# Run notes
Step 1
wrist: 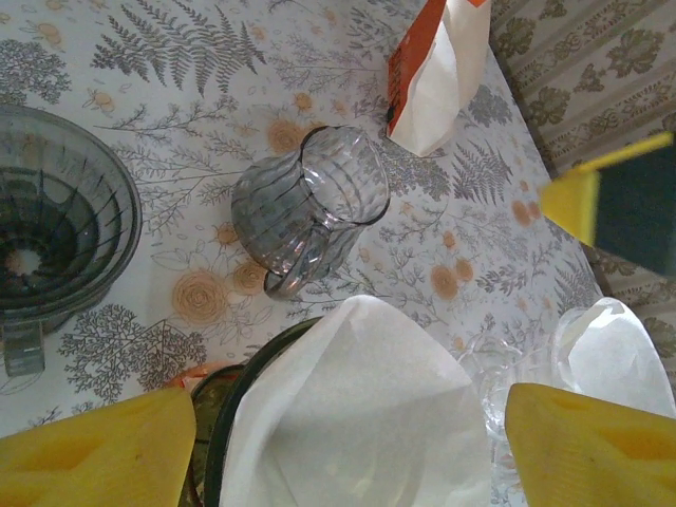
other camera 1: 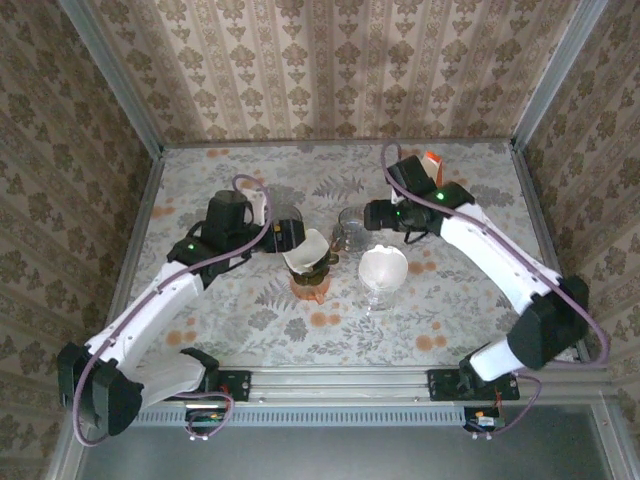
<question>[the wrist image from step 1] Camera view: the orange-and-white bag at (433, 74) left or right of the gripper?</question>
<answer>right</answer>
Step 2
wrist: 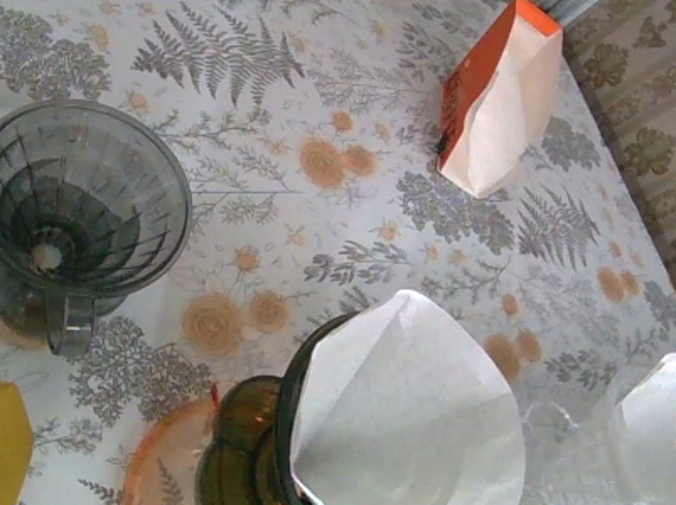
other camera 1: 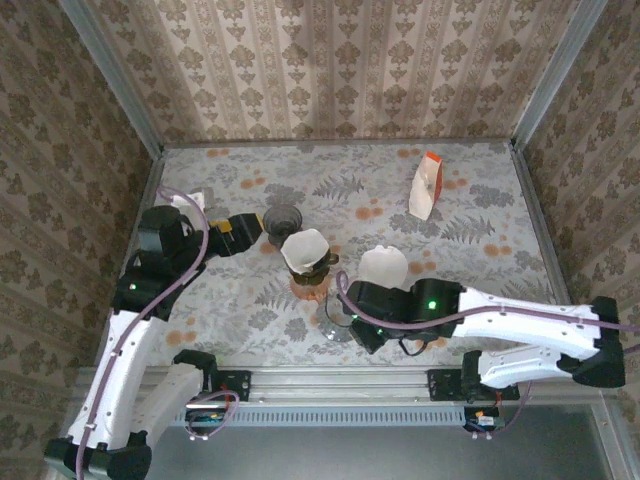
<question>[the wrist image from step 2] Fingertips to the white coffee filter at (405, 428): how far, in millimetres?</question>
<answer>204 mm</answer>
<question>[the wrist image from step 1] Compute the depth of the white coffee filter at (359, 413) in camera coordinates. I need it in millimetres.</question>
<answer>179 mm</answer>
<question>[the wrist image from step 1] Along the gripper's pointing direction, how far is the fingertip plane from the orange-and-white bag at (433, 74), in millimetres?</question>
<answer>389 mm</answer>
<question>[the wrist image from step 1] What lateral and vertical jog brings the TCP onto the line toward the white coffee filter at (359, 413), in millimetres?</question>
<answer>6 mm to the right, 69 mm down</answer>
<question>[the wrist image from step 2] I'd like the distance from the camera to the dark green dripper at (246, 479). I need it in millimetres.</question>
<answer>283 mm</answer>
